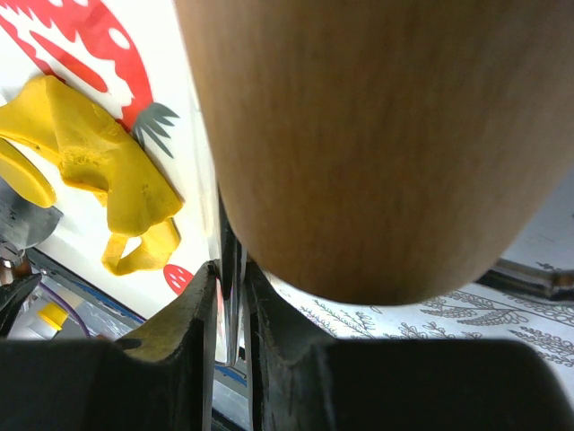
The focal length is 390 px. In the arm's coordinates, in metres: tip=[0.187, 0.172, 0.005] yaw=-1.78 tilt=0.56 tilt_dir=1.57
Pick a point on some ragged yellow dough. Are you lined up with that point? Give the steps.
Ragged yellow dough: pixel (21, 175)
Going straight down, the gripper lands at: (231, 267)
Error right in the image ≈ -0.109 m
Error up in the image ≈ -0.003 m
Image right, in the arm's axes = (cos(yaw), sin(yaw)) = (cos(-1.78), sin(-1.78)) = (-0.208, -0.978)
Image up, in the arm's axes = (-sin(yaw), cos(yaw)) = (0.978, -0.208)
Move = error right · image right + error up · image up = -0.109 · (-0.208, -0.978) + (-0.003) · (0.978, -0.208) = (0.020, 0.107) m
Goal = tip + move = (0.187, 0.172) + (0.020, 0.107) = (0.207, 0.279) m
Length of the move = √(0.020² + 0.107²) = 0.109 m
Lined up (within 0.02 m)? 0.109 ≥ 0.02, so no
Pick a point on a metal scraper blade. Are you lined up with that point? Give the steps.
Metal scraper blade: pixel (21, 222)
Going straight down, the gripper lands at: (231, 267)
Error right in the image ≈ -0.141 m
Error up in the image ≈ -0.060 m (as if seen from straight overhead; perspective puts the point's pixel above the landing spot)
Image right, in the arm's axes = (cos(yaw), sin(yaw)) = (cos(-1.78), sin(-1.78)) = (-0.208, -0.978)
Image up, in the arm's axes = (-sin(yaw), cos(yaw)) = (0.978, -0.208)
Move = error right · image right + error up · image up = -0.141 · (-0.208, -0.978) + (-0.060) · (0.978, -0.208) = (-0.029, 0.150) m
Goal = tip + move = (0.187, 0.172) + (-0.029, 0.150) = (0.158, 0.322) m
Length of the move = √((-0.029)² + 0.150²) = 0.153 m
Lined up (within 0.02 m)? 0.153 ≥ 0.02, so no
